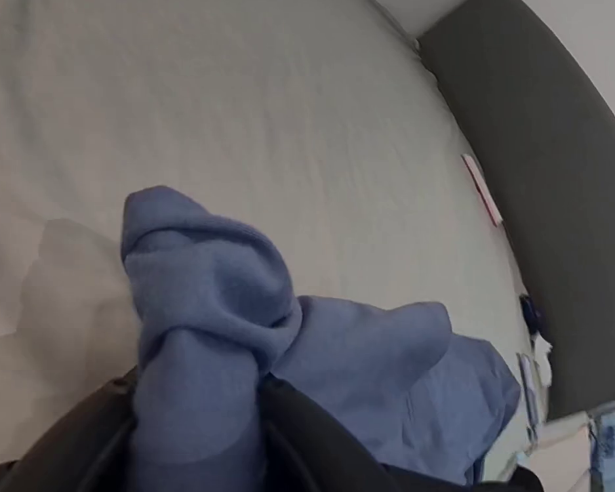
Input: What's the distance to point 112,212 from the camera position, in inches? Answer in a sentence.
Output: Point 112,212 is at a depth of 6.2 inches.
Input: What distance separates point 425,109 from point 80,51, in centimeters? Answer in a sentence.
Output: In the real scene, point 425,109 and point 80,51 are separated by 82.6 centimeters, point to point.
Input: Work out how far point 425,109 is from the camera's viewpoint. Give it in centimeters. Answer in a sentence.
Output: Point 425,109 sits 84.9 centimeters from the camera.
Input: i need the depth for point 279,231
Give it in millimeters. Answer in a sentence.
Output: Point 279,231 is at a depth of 250 millimeters.
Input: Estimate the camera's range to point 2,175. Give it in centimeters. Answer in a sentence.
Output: Measured from the camera, point 2,175 is 11.8 centimeters away.
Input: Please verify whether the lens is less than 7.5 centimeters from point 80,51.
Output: no
